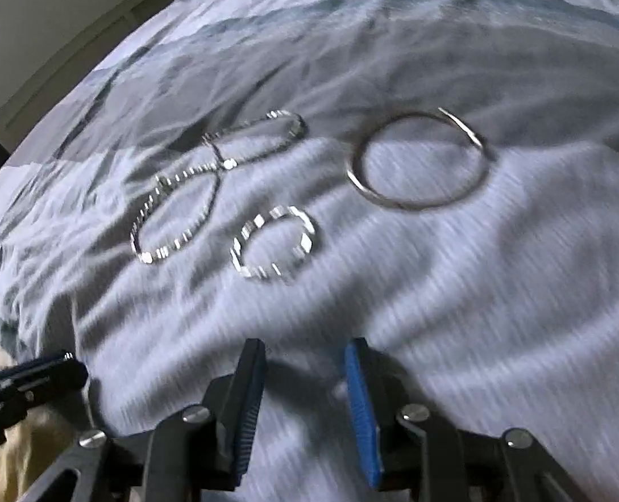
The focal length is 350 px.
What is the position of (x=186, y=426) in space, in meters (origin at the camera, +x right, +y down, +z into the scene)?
(-0.029, 0.042, 0.073)

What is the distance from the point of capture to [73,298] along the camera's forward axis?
0.180 meters

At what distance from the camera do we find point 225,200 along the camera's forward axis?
0.607ft

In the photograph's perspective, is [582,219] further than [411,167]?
No

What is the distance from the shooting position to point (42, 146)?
41.5 centimetres

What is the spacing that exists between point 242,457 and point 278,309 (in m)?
0.068

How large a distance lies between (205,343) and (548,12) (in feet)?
1.246

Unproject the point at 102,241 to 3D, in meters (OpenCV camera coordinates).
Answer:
(-0.134, -0.007, 0.198)

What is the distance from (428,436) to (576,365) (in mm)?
65

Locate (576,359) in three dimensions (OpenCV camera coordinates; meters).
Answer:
(0.089, 0.036, 0.087)

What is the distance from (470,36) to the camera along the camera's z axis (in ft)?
0.672

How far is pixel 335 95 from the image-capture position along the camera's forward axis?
206 millimetres

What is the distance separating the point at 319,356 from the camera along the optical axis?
0.398 feet

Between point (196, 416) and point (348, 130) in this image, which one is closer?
point (196, 416)

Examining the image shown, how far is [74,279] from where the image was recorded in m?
0.186

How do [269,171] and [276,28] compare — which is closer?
[269,171]

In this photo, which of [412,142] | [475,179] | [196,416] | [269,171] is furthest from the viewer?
[269,171]

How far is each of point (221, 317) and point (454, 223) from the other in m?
0.104

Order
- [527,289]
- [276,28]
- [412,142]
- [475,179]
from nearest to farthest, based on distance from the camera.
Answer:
[527,289] < [475,179] < [412,142] < [276,28]

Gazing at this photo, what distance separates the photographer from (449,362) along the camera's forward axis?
105 millimetres

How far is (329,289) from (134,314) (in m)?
0.104

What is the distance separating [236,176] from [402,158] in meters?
0.092

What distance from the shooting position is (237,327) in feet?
0.452
